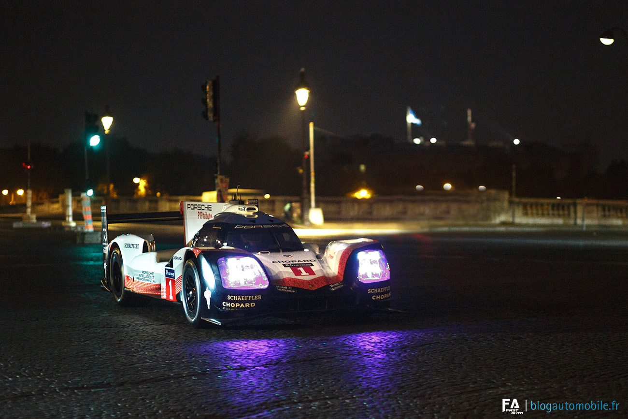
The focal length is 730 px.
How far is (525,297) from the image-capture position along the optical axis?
410 inches

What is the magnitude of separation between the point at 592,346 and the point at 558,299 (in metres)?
3.44

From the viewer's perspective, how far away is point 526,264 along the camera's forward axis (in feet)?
52.6

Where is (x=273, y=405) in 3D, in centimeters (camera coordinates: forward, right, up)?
(492, -27, -131)

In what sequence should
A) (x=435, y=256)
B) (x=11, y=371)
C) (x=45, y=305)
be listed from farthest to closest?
(x=435, y=256)
(x=45, y=305)
(x=11, y=371)

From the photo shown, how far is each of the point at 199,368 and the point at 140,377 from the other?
1.64 feet

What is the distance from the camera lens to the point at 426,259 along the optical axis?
1722cm

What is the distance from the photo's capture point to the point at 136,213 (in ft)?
34.6

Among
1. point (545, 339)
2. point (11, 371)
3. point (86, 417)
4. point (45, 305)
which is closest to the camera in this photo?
point (86, 417)

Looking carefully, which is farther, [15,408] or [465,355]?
[465,355]

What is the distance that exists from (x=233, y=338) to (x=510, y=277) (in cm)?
727

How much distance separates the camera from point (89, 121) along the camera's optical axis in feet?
80.7

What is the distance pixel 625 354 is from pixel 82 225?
23.3 m

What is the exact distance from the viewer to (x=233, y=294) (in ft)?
25.0

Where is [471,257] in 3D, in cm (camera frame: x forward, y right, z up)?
(1783, 383, -116)

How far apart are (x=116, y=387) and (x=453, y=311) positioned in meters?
4.84

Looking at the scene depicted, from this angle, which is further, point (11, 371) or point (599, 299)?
point (599, 299)

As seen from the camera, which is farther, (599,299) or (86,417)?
(599,299)

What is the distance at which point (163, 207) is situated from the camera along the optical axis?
164 feet

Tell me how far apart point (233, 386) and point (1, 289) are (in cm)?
723

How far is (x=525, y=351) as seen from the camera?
6648 mm

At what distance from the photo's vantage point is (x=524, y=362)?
6.20 metres

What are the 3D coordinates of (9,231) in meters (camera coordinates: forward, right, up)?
(31.06, -12.89, -0.92)
